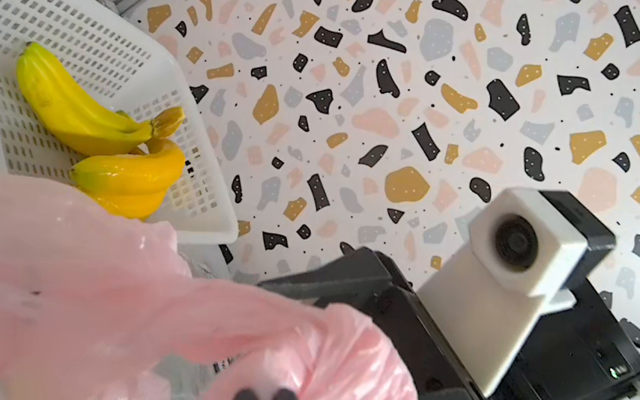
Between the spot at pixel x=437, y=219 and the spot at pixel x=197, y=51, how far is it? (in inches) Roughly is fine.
18 inches
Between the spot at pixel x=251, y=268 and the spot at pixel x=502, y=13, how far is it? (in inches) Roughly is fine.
21 inches
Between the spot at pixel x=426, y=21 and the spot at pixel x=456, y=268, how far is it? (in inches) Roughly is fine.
24 inches
